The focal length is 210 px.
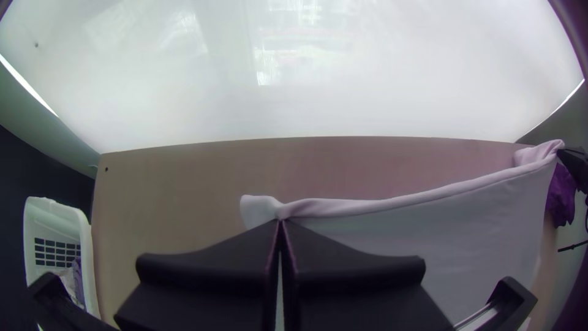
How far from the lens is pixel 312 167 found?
8.93 inches

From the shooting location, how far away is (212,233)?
0.206 meters

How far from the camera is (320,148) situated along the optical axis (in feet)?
0.769

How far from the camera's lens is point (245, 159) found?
23.2 centimetres

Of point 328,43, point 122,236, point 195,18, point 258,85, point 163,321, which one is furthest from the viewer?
point 258,85

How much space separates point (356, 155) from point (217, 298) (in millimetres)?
221

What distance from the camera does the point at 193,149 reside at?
23.8 centimetres

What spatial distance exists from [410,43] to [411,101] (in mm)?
184

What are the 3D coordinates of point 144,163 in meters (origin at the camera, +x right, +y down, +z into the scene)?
(-0.174, -0.007, 0.234)

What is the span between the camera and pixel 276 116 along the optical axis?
513 millimetres

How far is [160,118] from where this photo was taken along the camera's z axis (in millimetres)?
472

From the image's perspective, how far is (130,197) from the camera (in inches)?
8.68

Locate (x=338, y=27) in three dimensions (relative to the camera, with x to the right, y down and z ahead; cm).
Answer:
(10.4, -24.9, 29.9)

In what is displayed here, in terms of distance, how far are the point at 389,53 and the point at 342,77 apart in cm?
11.9

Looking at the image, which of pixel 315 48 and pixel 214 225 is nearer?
pixel 214 225

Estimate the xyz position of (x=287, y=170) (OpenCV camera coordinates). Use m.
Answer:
(0.009, 0.001, 0.226)

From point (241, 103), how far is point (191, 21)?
0.228 meters

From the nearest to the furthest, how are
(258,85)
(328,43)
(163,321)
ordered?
(163,321)
(328,43)
(258,85)

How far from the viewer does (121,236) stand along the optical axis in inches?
8.02

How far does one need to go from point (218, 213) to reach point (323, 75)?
34.6 cm

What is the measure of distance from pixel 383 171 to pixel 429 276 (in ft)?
0.473

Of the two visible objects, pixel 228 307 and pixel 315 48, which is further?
pixel 315 48

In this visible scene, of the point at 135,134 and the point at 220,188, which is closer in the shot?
the point at 220,188
